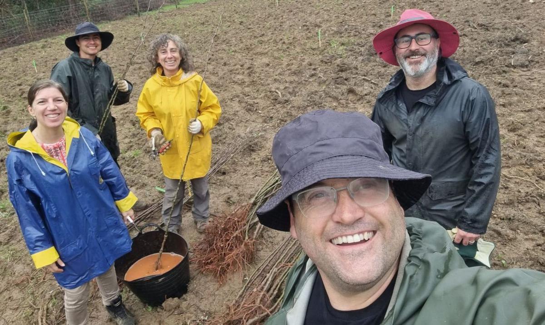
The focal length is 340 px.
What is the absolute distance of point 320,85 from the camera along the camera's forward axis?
6.86 meters

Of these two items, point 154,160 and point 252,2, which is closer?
point 154,160

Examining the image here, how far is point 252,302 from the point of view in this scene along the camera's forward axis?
285 centimetres

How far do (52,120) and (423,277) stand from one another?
8.07ft

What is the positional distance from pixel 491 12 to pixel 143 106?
8.97 m

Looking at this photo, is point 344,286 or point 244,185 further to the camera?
point 244,185

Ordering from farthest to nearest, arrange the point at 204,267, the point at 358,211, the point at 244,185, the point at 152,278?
the point at 244,185 > the point at 204,267 > the point at 152,278 > the point at 358,211

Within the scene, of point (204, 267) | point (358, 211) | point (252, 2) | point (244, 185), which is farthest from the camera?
point (252, 2)

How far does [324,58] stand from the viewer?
775cm

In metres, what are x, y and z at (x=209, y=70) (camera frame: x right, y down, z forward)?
(-1.57, -2.30, 8.50)

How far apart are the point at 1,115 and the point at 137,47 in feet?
19.7

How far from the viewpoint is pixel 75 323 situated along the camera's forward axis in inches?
105

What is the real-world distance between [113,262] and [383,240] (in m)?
2.30

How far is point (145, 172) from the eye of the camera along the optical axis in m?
5.26

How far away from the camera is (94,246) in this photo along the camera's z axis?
8.41 feet

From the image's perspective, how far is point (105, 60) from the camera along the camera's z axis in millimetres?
10125

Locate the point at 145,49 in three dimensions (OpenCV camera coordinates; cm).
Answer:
(-409, -362, 1098)

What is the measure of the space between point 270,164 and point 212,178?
0.87 meters

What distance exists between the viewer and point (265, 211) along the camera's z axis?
4.33ft

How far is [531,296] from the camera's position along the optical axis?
0.95 m

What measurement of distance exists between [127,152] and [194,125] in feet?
10.3

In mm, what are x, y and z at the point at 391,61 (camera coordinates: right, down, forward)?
(927, -789, 2672)

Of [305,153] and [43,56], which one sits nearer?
[305,153]
